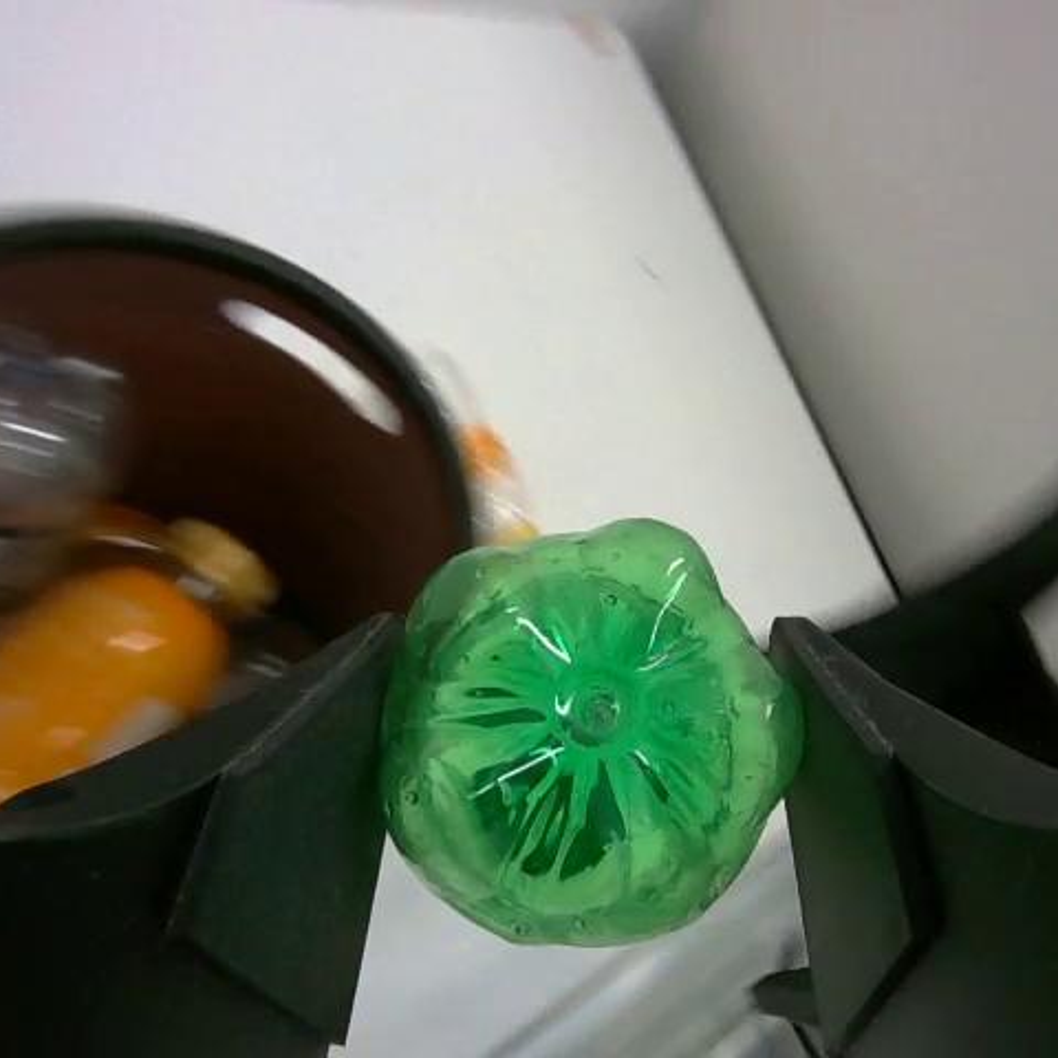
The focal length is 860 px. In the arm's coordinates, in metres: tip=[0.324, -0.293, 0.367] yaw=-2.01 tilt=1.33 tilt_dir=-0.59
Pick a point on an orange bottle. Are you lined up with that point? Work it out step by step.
Orange bottle: pixel (115, 660)
Where the gripper would land if lowered vertically: (589, 635)
Offset right in the image ≈ -0.071 m
Offset up in the image ≈ 0.036 m (measured in the arm's xy plane; from this camera angle, the point appears below the landing spot)
Image right, in the arm's axes = (cos(yaw), sin(yaw)) = (cos(-2.01), sin(-2.01)) = (-0.425, -0.905)
Image up, in the arm's axes = (-sin(yaw), cos(yaw)) = (0.905, -0.425)
Move = offset right × image right + offset up × image up = -0.071 × (-0.425, -0.905) + 0.036 × (0.905, -0.425) = (0.063, 0.049) m
New position = tip + move = (0.324, -0.293) + (0.063, 0.049) = (0.387, -0.244) m
Length of the move = √(0.063² + 0.049²) = 0.080 m
Lined up (within 0.02 m)? 0.080 ≥ 0.02, so no
